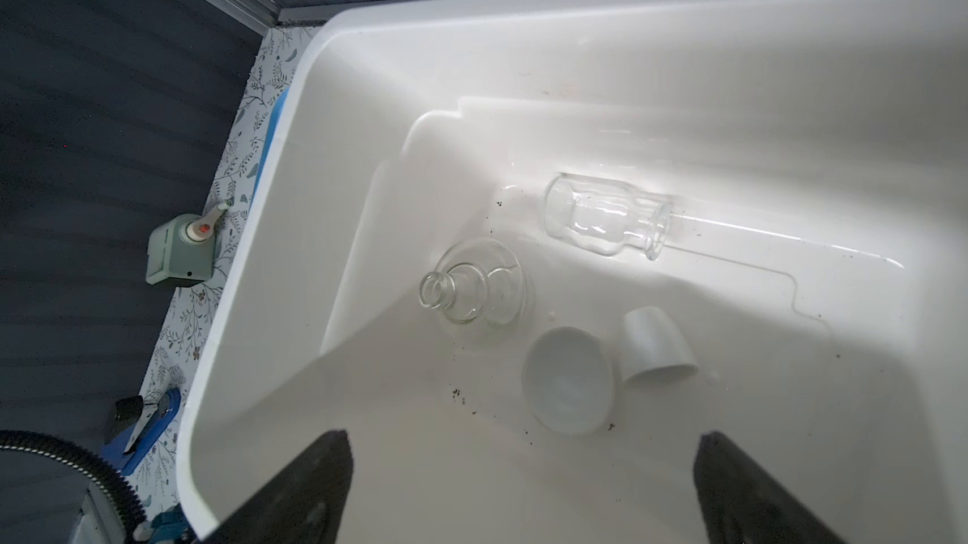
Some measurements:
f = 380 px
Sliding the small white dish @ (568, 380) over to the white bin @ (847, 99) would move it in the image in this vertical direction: up.
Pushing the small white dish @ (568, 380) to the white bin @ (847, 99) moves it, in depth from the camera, closer
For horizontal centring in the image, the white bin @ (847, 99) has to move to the left.
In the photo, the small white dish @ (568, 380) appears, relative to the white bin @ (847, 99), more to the left.
